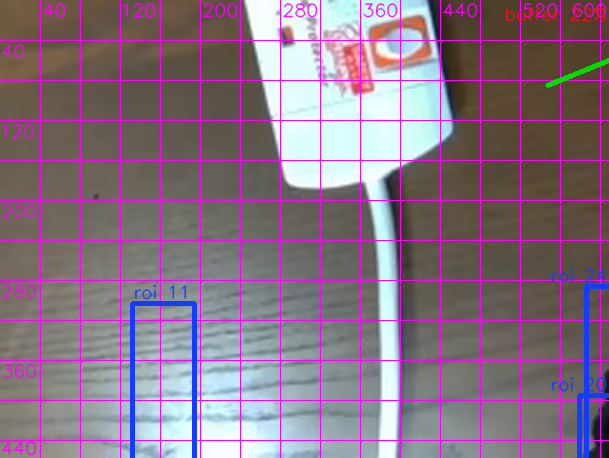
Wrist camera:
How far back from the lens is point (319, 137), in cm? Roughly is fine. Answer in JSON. {"value_cm": 32}
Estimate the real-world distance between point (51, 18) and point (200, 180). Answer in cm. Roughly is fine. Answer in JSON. {"value_cm": 10}
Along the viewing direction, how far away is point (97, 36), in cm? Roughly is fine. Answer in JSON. {"value_cm": 34}
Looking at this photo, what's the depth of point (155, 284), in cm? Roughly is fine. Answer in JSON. {"value_cm": 36}
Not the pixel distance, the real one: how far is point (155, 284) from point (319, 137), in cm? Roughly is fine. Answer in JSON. {"value_cm": 11}
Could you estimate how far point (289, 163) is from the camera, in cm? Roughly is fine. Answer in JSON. {"value_cm": 32}
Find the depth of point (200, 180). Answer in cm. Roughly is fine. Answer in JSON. {"value_cm": 35}
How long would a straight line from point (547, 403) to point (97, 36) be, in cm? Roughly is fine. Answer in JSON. {"value_cm": 24}
